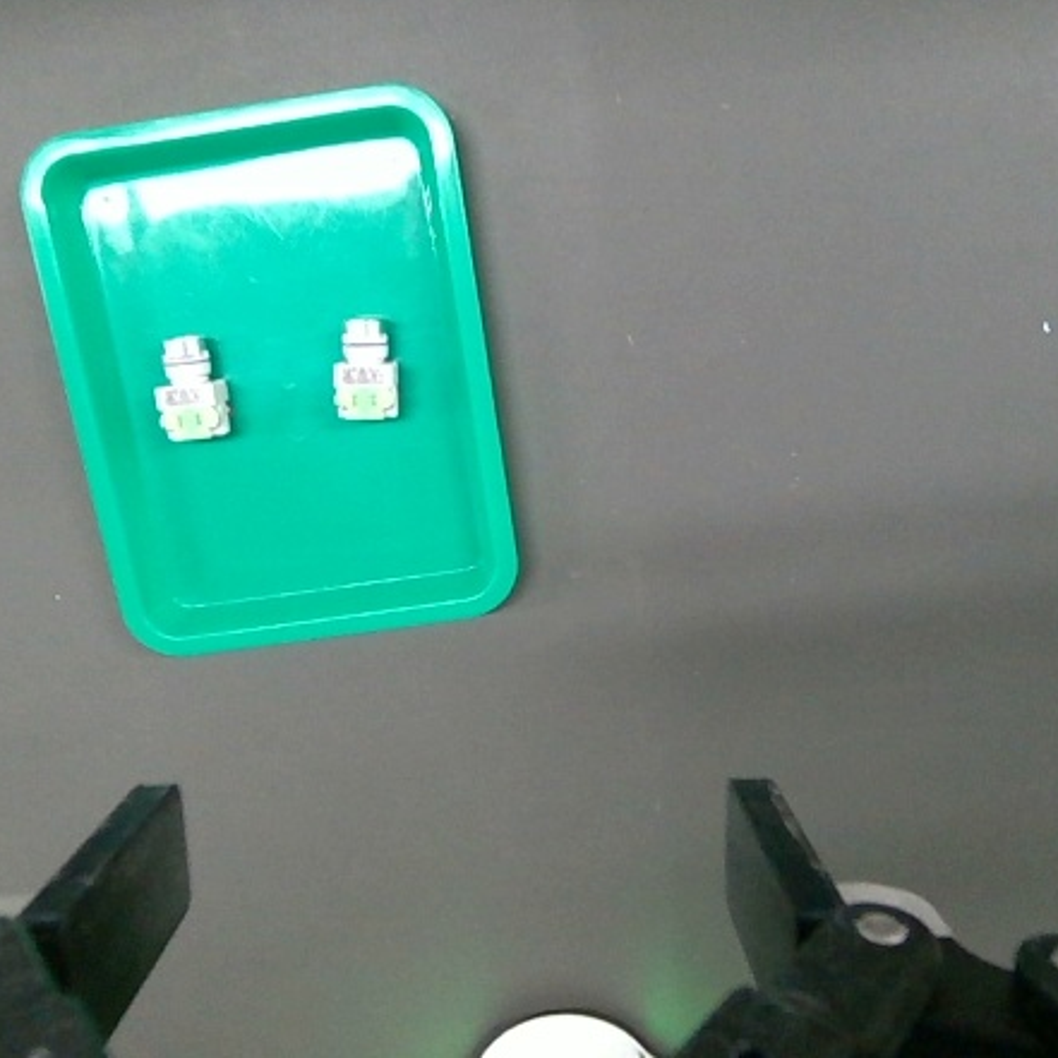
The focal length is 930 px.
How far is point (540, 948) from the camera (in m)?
0.696
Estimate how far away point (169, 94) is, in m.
0.568
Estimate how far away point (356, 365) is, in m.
0.577
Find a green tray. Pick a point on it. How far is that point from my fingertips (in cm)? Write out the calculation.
Where the fingertips would meet: at (459, 844), depth ≈ 16.4 cm
Green tray: at (253, 229), depth ≈ 58.4 cm
Ahead = object depth − fingertip depth = 58.4 − 16.4 = 42.0 cm
Right of the fingertips ≈ -15.7 cm
Down from the fingertips ≈ -22.8 cm
Total distance = √(ahead² + right² + down²) = √(42.0² + (-15.7)² + (-22.8)²) = 50.3 cm
